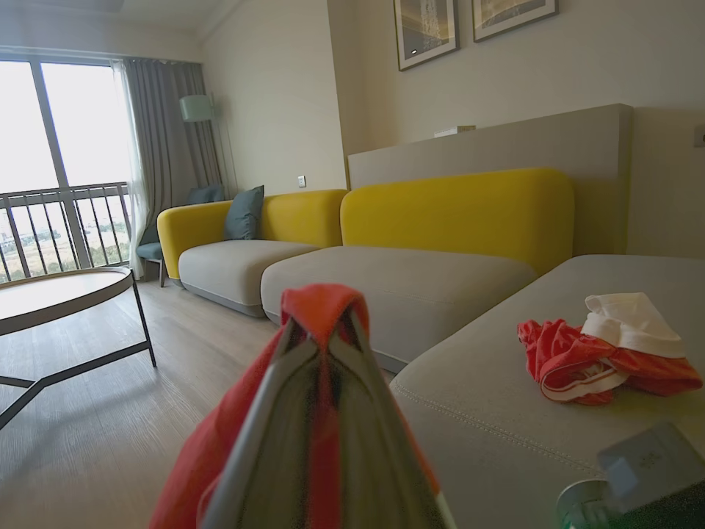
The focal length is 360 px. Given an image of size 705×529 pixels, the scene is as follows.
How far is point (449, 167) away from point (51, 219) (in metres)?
3.08

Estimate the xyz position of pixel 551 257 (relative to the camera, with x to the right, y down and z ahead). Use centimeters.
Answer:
(71.2, -2.6, 131.5)

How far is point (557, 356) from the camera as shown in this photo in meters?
0.51

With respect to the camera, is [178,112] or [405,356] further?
[178,112]

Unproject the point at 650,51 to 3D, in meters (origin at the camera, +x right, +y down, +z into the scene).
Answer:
(1.151, -0.824, 1.364)

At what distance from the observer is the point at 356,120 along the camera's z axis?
2.35m

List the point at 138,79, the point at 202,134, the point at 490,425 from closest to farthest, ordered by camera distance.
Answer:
1. the point at 490,425
2. the point at 138,79
3. the point at 202,134

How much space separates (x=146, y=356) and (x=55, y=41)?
252.9cm

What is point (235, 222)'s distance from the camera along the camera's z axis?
2.63 m

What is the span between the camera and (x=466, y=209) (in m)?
1.47

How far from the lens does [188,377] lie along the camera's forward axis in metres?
1.41

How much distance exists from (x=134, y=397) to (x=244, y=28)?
2.74 m

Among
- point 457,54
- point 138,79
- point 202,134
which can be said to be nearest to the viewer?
point 457,54

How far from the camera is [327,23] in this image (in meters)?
2.13

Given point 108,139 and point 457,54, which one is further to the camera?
point 108,139

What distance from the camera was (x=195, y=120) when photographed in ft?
10.06

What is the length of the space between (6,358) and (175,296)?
0.99 m

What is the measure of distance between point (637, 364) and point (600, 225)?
113.7cm

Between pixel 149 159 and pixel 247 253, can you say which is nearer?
pixel 247 253

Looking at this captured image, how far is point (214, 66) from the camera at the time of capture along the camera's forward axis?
3.13m

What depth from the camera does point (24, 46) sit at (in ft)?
7.49

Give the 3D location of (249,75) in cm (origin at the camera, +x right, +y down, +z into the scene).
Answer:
(-83.4, -152.7, 279.9)

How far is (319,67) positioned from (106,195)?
2194 millimetres
